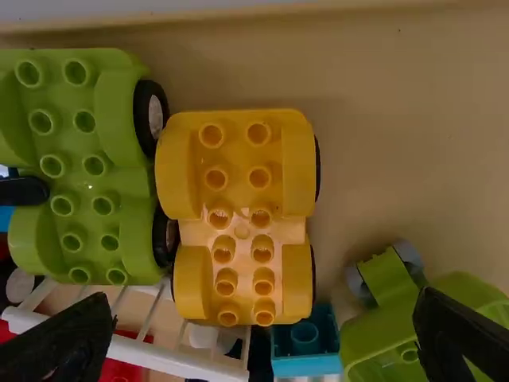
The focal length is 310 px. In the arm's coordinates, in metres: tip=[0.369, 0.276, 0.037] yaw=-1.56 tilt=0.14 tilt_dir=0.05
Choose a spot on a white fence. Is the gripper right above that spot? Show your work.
White fence: pixel (171, 356)
Going straight down, the gripper lands at: (263, 254)
Offset right in the image ≈ -0.036 m
Offset up in the image ≈ -0.038 m
Image right, in the arm's axes = (cos(yaw), sin(yaw)) = (cos(-1.56), sin(-1.56)) = (0.011, -1.000)
Image up, in the arm's axes = (-sin(yaw), cos(yaw)) = (1.000, 0.011)
Move = offset right * image right + offset up * image up = -0.036 * (0.011, -1.000) + (-0.038) * (1.000, 0.011) = (-0.038, 0.036) m
New position = tip + move = (0.369, 0.276) + (-0.038, 0.036) = (0.331, 0.312) m
Distance to move = sqrt((-0.038)^2 + 0.036^2) = 0.052 m
Lined up (within 0.02 m)? 0.052 >= 0.02, so no
